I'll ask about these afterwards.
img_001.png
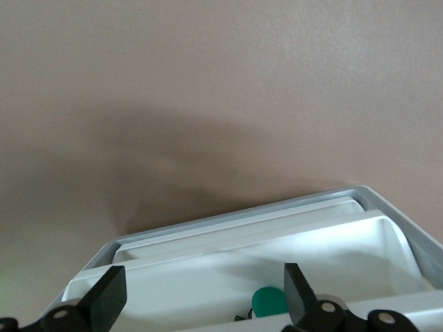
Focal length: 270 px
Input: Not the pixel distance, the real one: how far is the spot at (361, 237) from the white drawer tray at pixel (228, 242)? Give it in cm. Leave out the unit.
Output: 9.5
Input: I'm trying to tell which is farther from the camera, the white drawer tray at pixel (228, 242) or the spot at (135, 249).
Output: spot at (135, 249)
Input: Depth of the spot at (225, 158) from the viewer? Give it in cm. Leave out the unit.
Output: 27.2
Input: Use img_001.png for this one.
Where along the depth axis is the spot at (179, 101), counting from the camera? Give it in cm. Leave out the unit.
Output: 26.0
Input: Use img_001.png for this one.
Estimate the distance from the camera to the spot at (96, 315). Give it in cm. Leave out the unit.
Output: 11.6
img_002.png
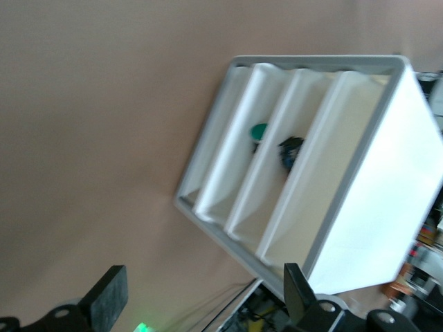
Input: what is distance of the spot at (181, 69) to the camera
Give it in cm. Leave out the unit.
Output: 42.5
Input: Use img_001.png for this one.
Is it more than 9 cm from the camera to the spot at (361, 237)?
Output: yep
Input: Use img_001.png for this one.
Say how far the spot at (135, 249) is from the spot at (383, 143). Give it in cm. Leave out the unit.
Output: 27.2
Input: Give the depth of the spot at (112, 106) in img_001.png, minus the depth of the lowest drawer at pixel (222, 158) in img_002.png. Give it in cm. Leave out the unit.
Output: -15.3
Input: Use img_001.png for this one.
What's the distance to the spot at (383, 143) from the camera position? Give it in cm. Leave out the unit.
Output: 25.3
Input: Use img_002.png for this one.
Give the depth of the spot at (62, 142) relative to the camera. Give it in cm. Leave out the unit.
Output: 36.3
